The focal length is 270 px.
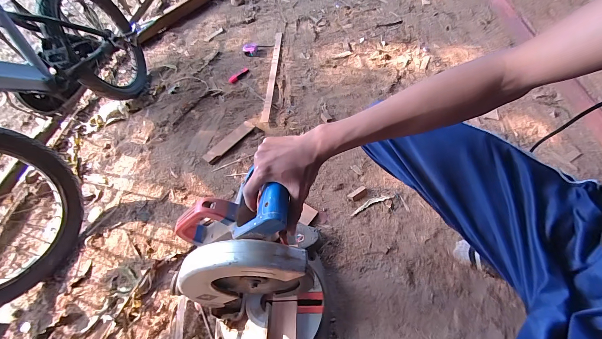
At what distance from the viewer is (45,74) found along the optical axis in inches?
30.98

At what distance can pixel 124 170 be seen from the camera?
92.9 centimetres

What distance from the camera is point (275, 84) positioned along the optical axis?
109.3 cm

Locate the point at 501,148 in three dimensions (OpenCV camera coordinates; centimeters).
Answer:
(33.0, -3.4, 44.0)

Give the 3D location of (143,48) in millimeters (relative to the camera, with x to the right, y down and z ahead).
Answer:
(-828, -636, 1409)

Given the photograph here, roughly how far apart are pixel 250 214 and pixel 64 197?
26.44 inches

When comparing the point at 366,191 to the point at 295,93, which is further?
the point at 295,93

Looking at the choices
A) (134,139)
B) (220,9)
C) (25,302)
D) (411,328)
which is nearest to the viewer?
(411,328)

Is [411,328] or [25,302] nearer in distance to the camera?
[411,328]

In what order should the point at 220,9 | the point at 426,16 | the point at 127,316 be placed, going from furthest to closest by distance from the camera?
the point at 220,9, the point at 426,16, the point at 127,316

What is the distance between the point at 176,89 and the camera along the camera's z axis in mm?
1128

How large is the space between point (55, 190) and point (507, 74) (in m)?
1.040

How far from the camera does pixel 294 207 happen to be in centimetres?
37.6

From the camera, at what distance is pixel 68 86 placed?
2.799 ft

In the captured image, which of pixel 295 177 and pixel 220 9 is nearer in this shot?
pixel 295 177

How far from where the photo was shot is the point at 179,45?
4.451ft

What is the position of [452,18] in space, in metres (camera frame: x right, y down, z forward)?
(0.718, -0.714, 1.268)

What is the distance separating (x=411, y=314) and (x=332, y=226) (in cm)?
26.3

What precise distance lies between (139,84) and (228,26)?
549 mm

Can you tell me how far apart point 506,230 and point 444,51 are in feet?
3.235

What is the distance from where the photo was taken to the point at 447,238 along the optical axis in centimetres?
66.9

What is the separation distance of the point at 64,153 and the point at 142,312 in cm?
78.5

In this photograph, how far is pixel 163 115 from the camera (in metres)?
1.058
